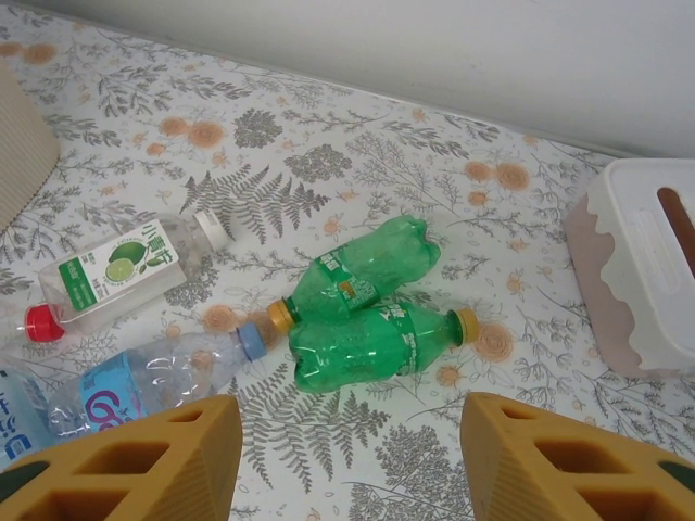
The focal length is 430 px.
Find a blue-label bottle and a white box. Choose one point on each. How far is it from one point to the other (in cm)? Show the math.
Blue-label bottle: pixel (141, 385), depth ≈ 32.3 cm
White box: pixel (641, 261), depth ≈ 34.9 cm
Difference in the image plane ≈ 40.9 cm
Depth difference = 34.9 - 32.3 = 2.6 cm
Distance = √(difference in the image plane² + depth difference²) = √(40.9² + 2.6²) = 41.0 cm
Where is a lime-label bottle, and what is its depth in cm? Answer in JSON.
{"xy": [109, 271], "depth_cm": 37.1}
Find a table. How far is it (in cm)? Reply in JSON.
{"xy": [358, 152], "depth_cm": 49.7}
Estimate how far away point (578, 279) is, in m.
0.432
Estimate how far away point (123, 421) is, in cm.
31.2
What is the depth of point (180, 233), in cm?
40.2
